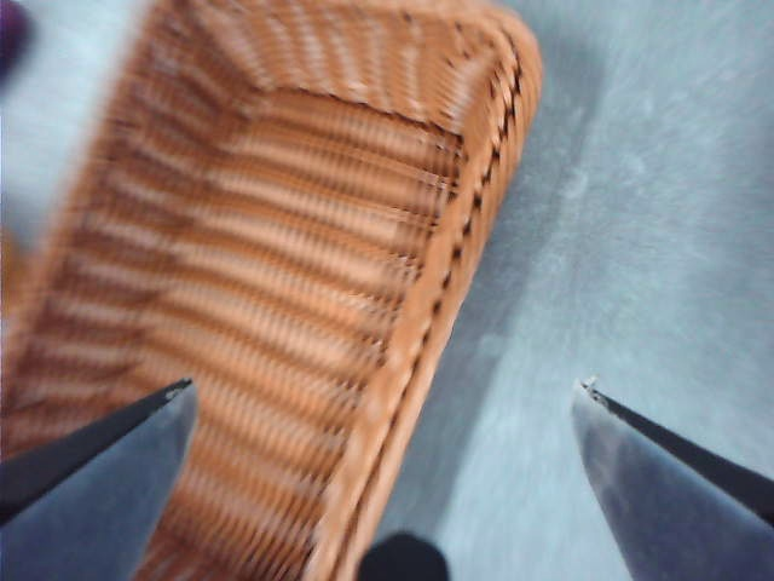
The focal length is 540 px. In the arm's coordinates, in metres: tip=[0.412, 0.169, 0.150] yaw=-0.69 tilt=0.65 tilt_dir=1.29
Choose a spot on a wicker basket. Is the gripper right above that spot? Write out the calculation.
Wicker basket: pixel (272, 229)
Going straight down, the gripper lands at: (472, 401)
Error right in the image ≈ -0.100 m
Error up in the image ≈ 0.086 m
Image right, in the arm's axes = (cos(yaw), sin(yaw)) = (cos(-0.69), sin(-0.69)) = (0.771, -0.637)
Image up, in the arm's axes = (-sin(yaw), cos(yaw)) = (0.637, 0.771)
Move = error right × image right + error up × image up = -0.100 × (0.771, -0.637) + 0.086 × (0.637, 0.771) = (-0.022, 0.130) m
Goal = tip + move = (0.412, 0.169) + (-0.022, 0.130) = (0.390, 0.299) m
Length of the move = √((-0.022)² + 0.130²) = 0.132 m
Lined up (within 0.02 m)? 0.132 ≥ 0.02, so no
